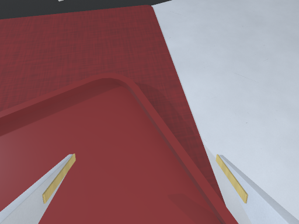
- Euclidean pixel (6, 112)–pixel (152, 35) (mm): 206
- Distance (pixel (243, 37), pixel (40, 69)) (mm): 282
- pixel (6, 112) z-depth (mm): 190
- distance between pixel (178, 89) and pixel (205, 51) (mm): 80
- farther from lens, pixel (205, 51) or pixel (153, 1): pixel (153, 1)
- pixel (178, 89) camera range (mm): 223
- camera depth of pixel (243, 37) (mm): 278
